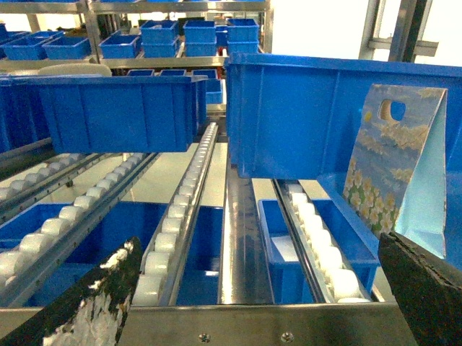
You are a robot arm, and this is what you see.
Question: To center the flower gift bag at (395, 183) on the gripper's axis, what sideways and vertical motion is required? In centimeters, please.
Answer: Move 13.5 cm right and 6.6 cm down.

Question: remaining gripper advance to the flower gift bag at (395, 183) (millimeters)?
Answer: About 147 mm.

